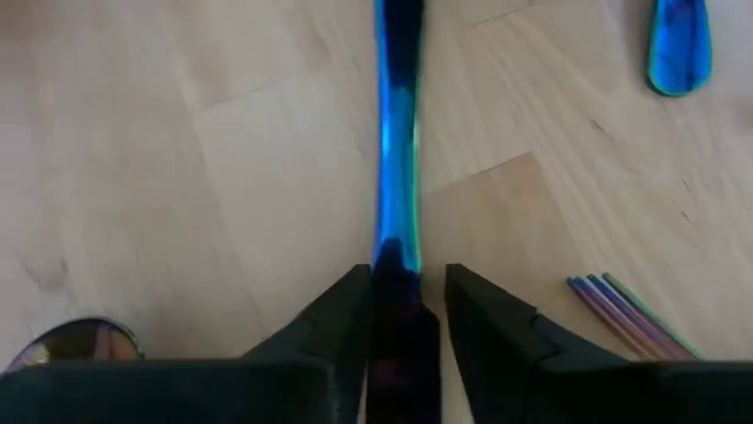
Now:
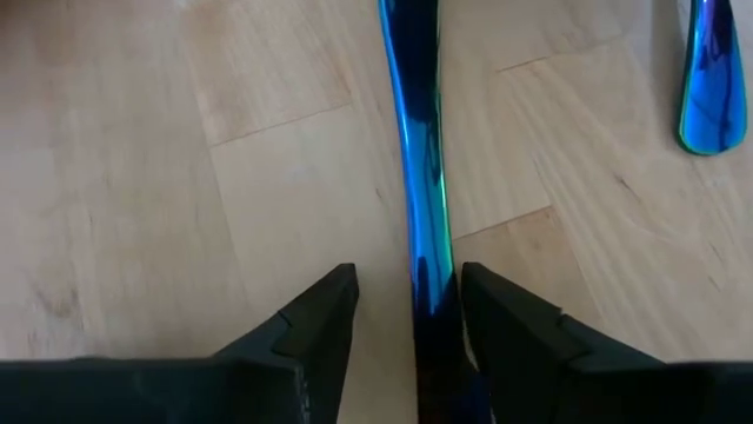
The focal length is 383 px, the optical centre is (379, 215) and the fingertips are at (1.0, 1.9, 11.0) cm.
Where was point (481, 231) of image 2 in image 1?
[464, 179]
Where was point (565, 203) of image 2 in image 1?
[543, 148]
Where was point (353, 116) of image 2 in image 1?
[332, 74]
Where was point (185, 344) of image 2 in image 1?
[181, 312]
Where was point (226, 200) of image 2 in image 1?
[210, 166]
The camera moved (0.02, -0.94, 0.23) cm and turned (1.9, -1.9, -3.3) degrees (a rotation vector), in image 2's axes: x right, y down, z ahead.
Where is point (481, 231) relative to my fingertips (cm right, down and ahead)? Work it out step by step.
In image 1: (464, 179)
Lens distortion: small
With the camera's turn undone = (464, 179) rotated by (-1.9, 1.9, 3.3) degrees = (479, 197)
Disparity in y = 197 - 231 = -34 px
Pixels from centre = 197 - 215 = -18 px
Depth = (focal length · move down - pixels from centre · move ahead) / disparity = (383 · (-0.94) - (-18) · 0.23) / (-34) = (-360.02 - (-4.14)) / (-34) = -355.88 / (-34) = 10.5 cm
Right of the camera = (x - centre x) · depth / focal length = (481 - 379) · 10.5 / 383 = 2.8 cm
Down from the camera = (y - centre y) · depth / focal length = (231 - 215) · 10.5 / 383 = 0.4 cm
Offset = (right, down, depth) - fingertips = (2.8, 0.4, 10.5) - (1.0, 1.9, 11.0) = (1.8, -1.5, -0.5) cm
Would closing now pinch that exact spot? maybe
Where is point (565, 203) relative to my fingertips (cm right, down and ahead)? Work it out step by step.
In image 1: (543, 148)
Lens distortion: small
With the camera's turn undone = (543, 148) rotated by (-1.9, 1.9, 3.3) degrees = (561, 170)
Disparity in y = 170 - 203 = -33 px
Pixels from centre = 170 - 215 = -45 px
Depth = (focal length · move down - pixels from centre · move ahead) / disparity = (383 · (-0.94) - (-45) · 0.23) / (-33) = (-360.02 - (-10.35)) / (-33) = -349.67 / (-33) = 10.6 cm
Right of the camera = (x - centre x) · depth / focal length = (565 - 379) · 10.6 / 383 = 5.1 cm
Down from the camera = (y - centre y) · depth / focal length = (203 - 215) · 10.6 / 383 = -0.3 cm
Offset = (right, down, depth) - fingertips = (5.1, -0.3, 10.6) - (1.0, 1.9, 11.0) = (4.1, -2.2, -0.4) cm
Would closing now pinch that exact spot? no
